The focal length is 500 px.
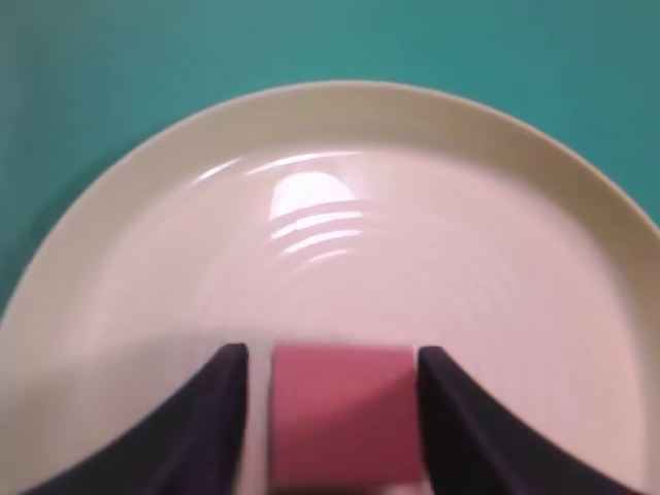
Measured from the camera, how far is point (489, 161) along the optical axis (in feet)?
0.582

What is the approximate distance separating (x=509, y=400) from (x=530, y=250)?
5.0cm

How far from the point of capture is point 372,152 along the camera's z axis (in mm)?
180

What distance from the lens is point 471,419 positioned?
8.3 centimetres

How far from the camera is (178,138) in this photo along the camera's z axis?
0.158 metres

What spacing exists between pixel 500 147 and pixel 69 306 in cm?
14.3

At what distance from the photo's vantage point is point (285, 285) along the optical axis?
0.515 feet

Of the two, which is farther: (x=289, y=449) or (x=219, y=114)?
(x=219, y=114)

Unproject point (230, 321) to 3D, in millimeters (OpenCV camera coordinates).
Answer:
(-30, 27, 150)

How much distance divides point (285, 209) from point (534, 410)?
0.097 m

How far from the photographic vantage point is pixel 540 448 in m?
0.076

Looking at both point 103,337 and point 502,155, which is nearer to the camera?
point 103,337

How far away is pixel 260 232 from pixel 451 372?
8.4 cm

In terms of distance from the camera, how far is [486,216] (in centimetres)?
17.4

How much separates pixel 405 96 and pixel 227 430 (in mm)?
125

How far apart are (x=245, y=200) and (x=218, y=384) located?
0.273 feet

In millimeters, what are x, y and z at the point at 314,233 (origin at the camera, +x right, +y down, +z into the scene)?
(-6, 2, 166)

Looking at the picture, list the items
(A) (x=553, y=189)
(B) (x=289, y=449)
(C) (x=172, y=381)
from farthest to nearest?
(A) (x=553, y=189) > (C) (x=172, y=381) > (B) (x=289, y=449)

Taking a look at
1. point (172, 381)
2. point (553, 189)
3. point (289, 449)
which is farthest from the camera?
point (553, 189)

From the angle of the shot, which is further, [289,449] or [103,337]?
[103,337]

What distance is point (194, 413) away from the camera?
0.276 ft

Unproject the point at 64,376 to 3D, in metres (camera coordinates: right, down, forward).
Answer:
(-0.070, 0.039, 0.134)

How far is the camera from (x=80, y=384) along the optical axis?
0.444 ft
